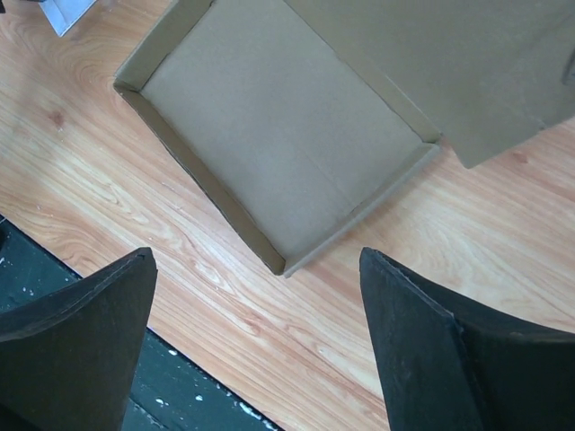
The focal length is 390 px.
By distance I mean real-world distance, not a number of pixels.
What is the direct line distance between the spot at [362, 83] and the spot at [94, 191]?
approx. 24.3 centimetres
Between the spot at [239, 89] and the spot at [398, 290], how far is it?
approx. 23.0 centimetres
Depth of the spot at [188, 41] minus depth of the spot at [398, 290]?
approx. 19.2 centimetres
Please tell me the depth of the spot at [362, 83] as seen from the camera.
approx. 27.6 centimetres
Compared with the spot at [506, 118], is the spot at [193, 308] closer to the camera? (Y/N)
N
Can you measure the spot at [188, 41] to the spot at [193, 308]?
approx. 21.8 centimetres
